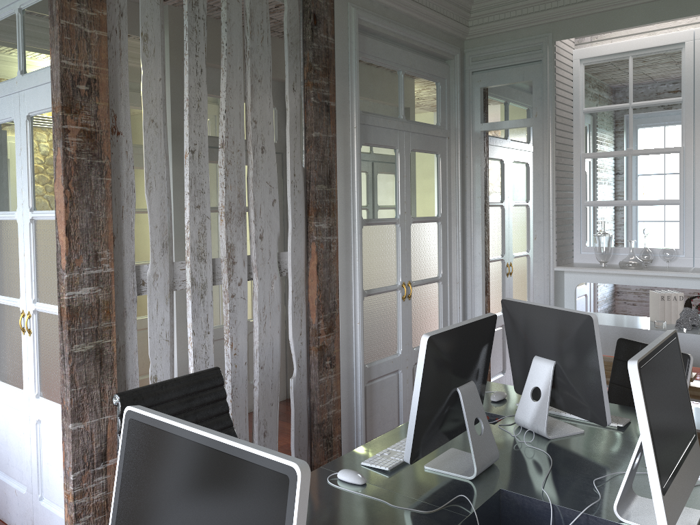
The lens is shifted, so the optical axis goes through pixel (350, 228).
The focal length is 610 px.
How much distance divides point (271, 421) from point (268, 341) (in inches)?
15.2

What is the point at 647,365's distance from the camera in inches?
60.5

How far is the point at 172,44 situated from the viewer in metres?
4.11

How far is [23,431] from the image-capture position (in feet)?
9.82

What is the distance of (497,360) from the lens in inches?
192

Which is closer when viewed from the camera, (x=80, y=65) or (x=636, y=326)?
(x=80, y=65)

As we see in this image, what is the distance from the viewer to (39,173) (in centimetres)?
279

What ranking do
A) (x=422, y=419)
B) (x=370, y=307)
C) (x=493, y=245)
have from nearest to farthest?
(x=422, y=419) → (x=370, y=307) → (x=493, y=245)

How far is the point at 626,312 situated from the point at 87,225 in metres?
6.70

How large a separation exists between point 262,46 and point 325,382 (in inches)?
67.1

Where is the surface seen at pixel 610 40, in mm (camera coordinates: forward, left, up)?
(4028, -1731, 1251)

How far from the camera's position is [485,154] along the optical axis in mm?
4405

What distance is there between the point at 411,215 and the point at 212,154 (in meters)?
1.61

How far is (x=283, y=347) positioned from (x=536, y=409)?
10.1 feet

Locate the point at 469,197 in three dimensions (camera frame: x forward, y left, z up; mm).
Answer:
(4283, -844, 223)

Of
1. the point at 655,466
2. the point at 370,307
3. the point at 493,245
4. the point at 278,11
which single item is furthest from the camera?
the point at 493,245

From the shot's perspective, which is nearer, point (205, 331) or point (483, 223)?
point (205, 331)

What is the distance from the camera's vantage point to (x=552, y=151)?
3921 millimetres

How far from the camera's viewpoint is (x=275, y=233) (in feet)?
9.57

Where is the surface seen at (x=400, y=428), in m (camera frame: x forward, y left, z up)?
(2.39, -0.20, -0.79)

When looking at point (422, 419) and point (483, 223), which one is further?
point (483, 223)

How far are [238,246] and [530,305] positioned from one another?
1284 millimetres

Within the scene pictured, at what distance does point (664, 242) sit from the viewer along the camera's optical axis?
3853 millimetres
